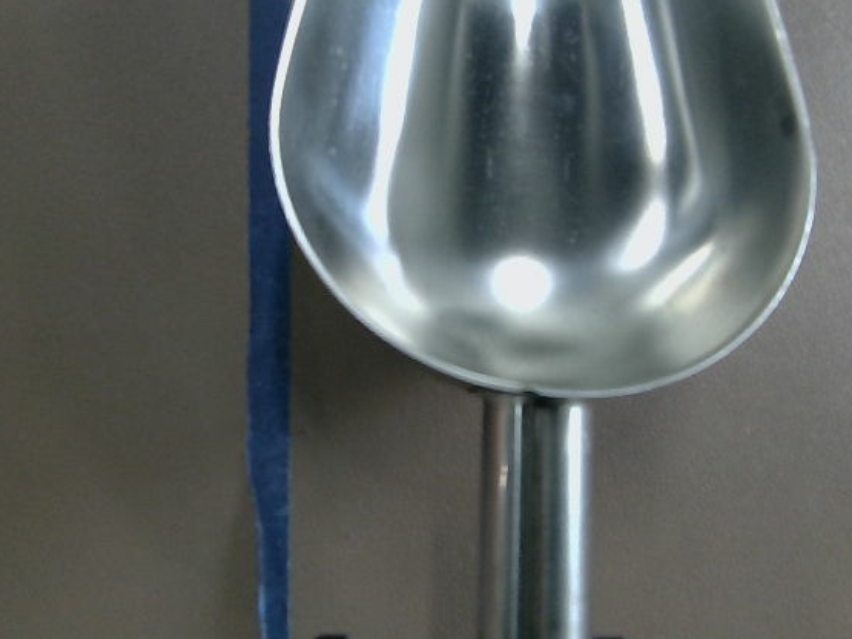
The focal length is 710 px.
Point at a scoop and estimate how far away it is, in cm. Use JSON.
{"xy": [542, 152], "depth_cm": 14.7}
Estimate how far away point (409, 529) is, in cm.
16.2
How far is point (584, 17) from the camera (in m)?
0.15
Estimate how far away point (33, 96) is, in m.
0.17
